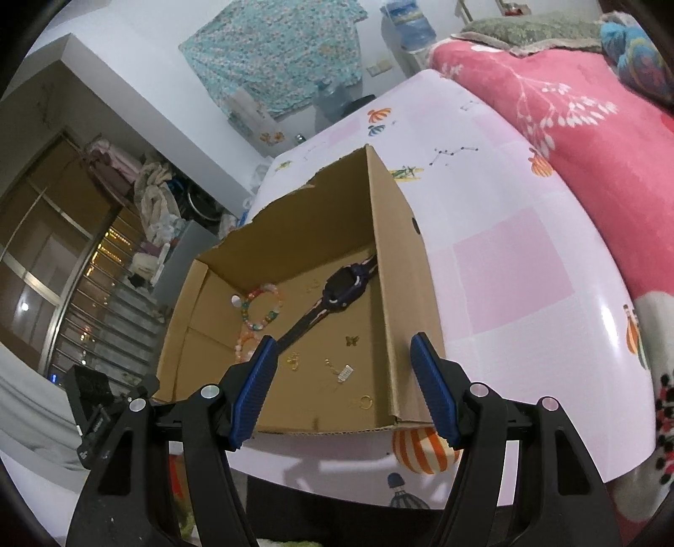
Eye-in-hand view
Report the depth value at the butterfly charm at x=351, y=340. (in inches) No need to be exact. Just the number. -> 10
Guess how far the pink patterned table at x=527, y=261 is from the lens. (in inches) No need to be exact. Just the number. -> 7
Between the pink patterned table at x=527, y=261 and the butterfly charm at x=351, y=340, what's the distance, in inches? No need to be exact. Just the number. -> 7
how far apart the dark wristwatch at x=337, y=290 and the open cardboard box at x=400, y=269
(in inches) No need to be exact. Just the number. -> 5
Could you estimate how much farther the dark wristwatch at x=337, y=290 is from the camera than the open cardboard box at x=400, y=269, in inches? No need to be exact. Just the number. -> 5
